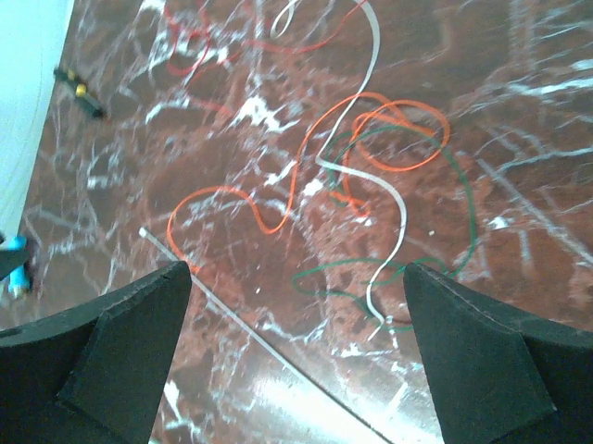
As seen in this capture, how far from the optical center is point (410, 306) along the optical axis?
0.14 metres

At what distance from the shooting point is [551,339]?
0.07 meters

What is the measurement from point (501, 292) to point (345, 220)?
0.14 metres

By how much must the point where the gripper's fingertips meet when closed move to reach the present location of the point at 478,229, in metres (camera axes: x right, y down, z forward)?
(0.152, -0.014, 0.145)

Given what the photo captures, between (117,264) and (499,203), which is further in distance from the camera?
(117,264)

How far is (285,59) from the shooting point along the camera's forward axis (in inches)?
16.28

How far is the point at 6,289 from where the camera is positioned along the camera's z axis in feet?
2.10

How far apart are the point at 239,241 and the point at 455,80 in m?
0.27

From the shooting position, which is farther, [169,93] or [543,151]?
[169,93]

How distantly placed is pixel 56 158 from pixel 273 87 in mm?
444

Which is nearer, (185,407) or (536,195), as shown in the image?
(536,195)

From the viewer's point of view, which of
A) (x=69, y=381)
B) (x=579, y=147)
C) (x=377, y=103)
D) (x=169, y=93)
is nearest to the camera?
(x=69, y=381)

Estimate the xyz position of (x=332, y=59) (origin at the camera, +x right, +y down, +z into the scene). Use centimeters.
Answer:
(3.5, -17.5, 38.3)

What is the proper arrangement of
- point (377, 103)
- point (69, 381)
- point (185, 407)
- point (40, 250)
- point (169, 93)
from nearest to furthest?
point (69, 381) → point (377, 103) → point (185, 407) → point (169, 93) → point (40, 250)

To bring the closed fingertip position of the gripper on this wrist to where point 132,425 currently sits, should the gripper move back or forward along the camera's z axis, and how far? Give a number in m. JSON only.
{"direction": "back", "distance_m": 0.052}

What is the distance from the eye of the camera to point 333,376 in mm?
334

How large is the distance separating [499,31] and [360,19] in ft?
0.44

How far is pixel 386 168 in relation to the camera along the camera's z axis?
1.109 feet

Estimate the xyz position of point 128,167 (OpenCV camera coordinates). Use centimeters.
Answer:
(-24.6, -8.2, 52.1)

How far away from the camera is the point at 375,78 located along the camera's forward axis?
1.170ft

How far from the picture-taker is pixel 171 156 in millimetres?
481

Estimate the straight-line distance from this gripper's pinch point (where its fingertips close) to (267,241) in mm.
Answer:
243

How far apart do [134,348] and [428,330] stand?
0.09 m

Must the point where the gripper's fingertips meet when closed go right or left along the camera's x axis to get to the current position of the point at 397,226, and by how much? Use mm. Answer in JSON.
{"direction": "right", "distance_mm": 94}

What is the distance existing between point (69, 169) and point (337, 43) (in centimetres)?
48.4

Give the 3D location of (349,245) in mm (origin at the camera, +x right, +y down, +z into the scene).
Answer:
(48, 20, 344)

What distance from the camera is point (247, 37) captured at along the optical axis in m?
0.45
